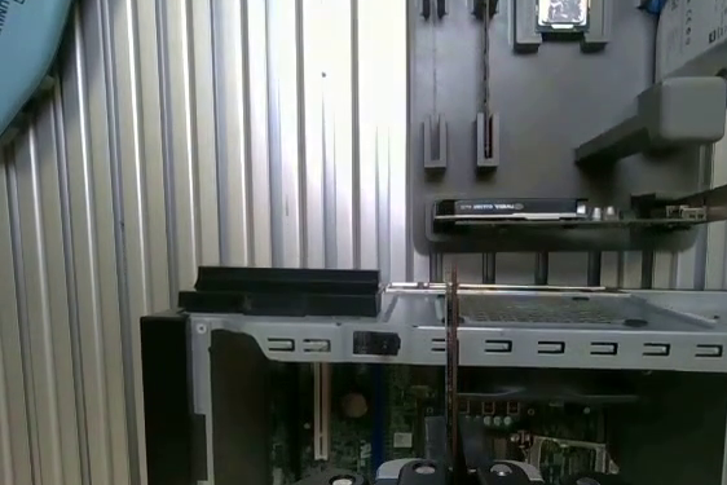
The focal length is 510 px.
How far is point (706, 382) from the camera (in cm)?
24.9
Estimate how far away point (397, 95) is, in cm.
36.7
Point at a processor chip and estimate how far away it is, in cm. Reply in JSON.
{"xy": [553, 10], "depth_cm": 34.2}
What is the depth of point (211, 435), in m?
0.23
